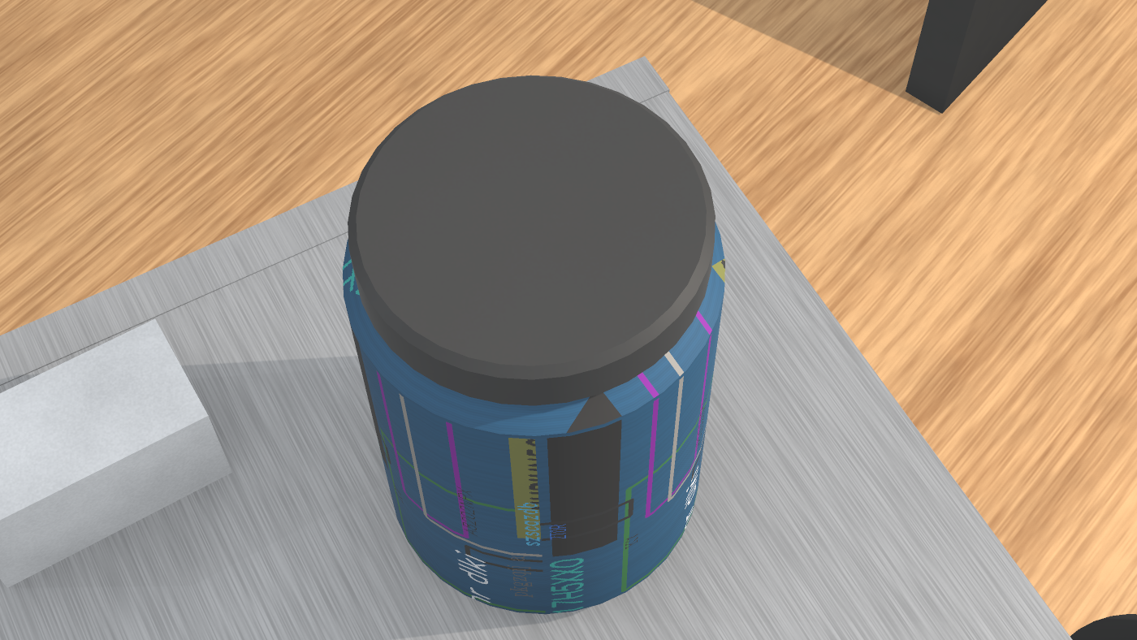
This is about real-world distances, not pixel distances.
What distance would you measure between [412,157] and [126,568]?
0.160 meters

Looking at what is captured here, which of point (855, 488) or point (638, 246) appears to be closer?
point (638, 246)

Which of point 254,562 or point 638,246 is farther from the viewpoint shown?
point 254,562

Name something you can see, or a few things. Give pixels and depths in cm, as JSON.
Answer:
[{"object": "jar", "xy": [537, 336], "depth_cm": 33.1}]

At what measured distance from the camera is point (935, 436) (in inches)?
62.65

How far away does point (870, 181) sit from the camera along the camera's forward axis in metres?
1.748

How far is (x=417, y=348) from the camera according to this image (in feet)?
1.092

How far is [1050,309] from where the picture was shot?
65.52 inches

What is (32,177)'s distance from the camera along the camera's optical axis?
69.34 inches

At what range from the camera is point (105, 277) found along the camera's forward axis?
1.695 metres

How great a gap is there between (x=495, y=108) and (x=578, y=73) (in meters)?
1.484

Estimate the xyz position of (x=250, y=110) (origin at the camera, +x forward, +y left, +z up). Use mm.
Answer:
(1805, 348, 230)

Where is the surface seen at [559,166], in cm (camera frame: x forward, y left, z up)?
(35.3, 0.2, 3.3)

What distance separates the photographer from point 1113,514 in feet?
5.077

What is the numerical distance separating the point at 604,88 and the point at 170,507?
17.9cm

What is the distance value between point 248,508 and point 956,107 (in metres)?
1.466

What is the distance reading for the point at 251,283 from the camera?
0.490 m

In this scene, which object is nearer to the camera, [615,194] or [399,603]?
[615,194]
